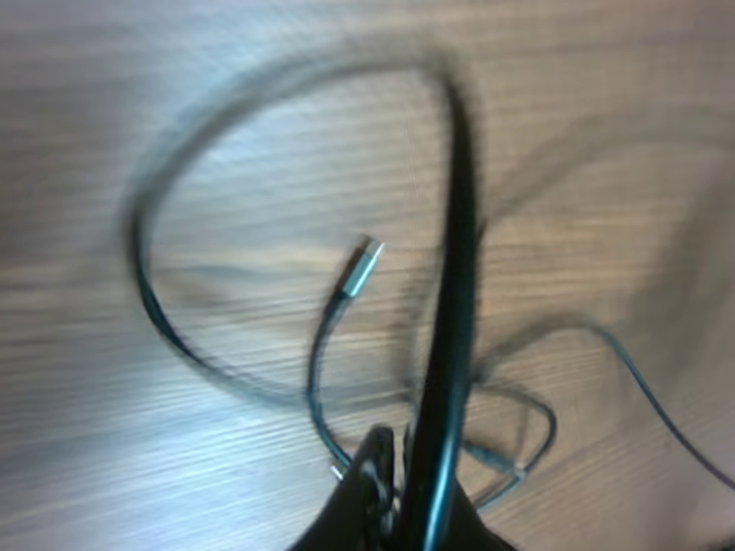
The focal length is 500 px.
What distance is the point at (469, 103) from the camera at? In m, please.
0.243 meters or so.
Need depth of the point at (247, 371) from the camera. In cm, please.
About 23.3 centimeters from the camera.
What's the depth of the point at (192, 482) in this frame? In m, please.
0.236 meters from the camera.
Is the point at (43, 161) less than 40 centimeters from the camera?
Yes.
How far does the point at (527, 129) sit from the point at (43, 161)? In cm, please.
21.7 centimeters or so.
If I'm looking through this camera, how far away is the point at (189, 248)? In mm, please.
It's roughly 209 millimeters from the lens.
